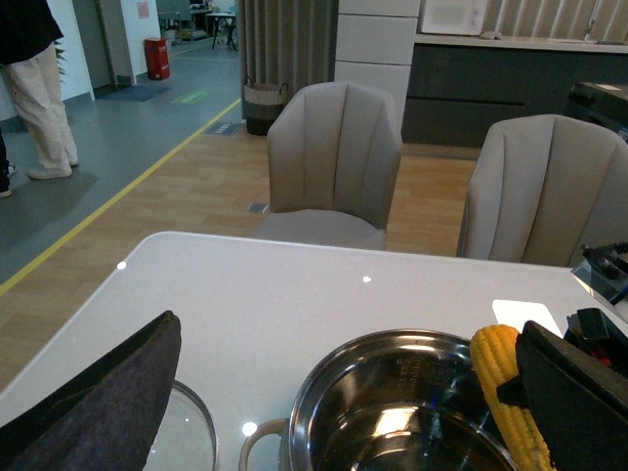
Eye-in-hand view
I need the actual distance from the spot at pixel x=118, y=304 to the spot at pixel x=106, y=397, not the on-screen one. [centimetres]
64.4 centimetres.
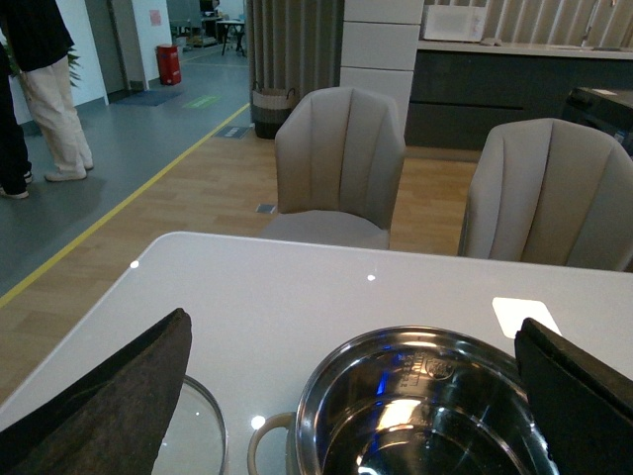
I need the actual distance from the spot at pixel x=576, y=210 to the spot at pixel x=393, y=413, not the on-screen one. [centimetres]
101.7 centimetres.
